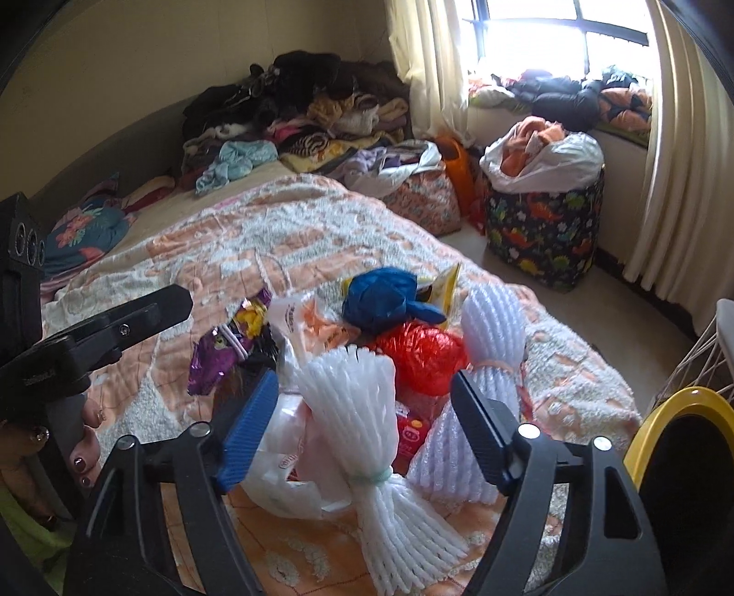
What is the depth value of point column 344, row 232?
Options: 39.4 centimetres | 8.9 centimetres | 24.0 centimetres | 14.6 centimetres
39.4 centimetres
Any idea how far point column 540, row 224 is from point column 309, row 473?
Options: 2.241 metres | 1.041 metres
1.041 metres
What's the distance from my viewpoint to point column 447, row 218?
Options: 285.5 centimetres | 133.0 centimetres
133.0 centimetres
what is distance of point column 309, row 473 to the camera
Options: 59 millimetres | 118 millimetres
118 millimetres
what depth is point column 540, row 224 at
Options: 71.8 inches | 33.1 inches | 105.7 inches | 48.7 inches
33.1 inches
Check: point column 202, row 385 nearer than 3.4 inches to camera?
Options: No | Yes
No
